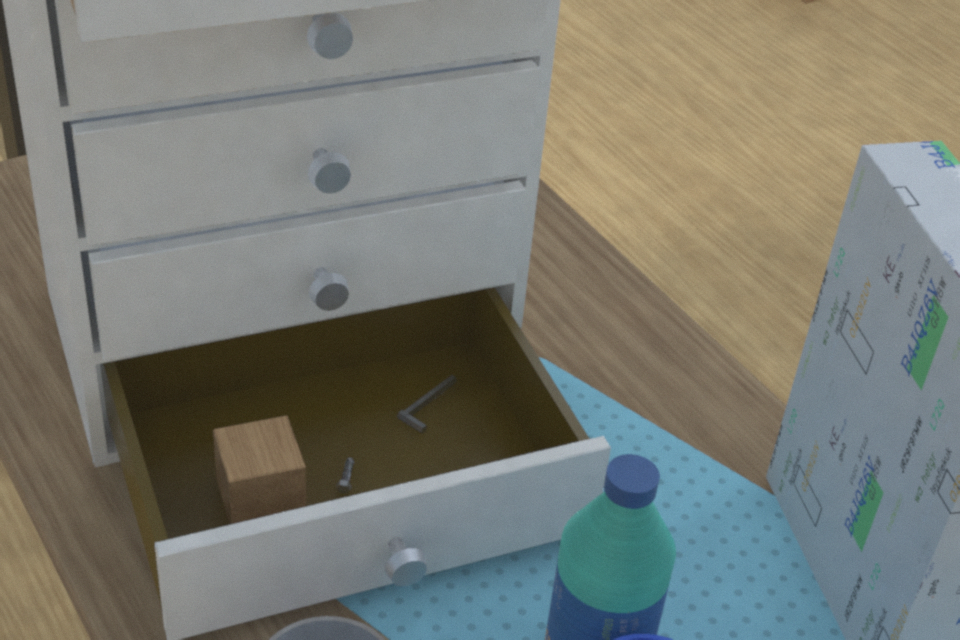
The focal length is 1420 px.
(1) How much distance separates the camera from the block at (259, 469)? Measure in inches. Leave out the unit.
Solution: 37.9
(2) Check: the bottle at (614, 560) nearer than 71 inches to camera?
Solution: Yep
(3) the hex key at (422, 403) further than 23 inches from cam
Solution: Yep
(4) In this picture, how far from the camera is the spot at pixel (343, 110)? Measure in inches. Leave out the unit.
Solution: 35.9
(5) Between the spot at pixel (684, 410) and the spot at pixel (45, 54), which is nearer the lens?
Solution: spot at pixel (45, 54)
(6) The spot at pixel (850, 441) and the bolt at (346, 476): distance? Measure in inches. Leave out the unit.
Solution: 13.9
